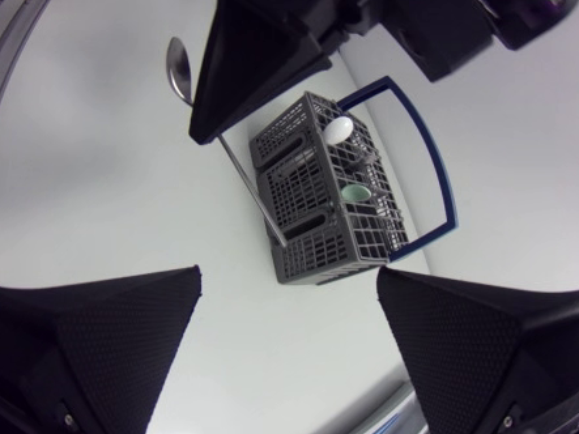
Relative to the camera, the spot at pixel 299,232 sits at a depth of 34.9 cm.
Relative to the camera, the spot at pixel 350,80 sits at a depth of 88.9 cm.
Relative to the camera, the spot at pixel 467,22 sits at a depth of 8.2 cm.
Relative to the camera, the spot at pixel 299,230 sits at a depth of 34.8 cm.
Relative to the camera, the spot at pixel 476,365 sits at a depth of 5.0 cm.
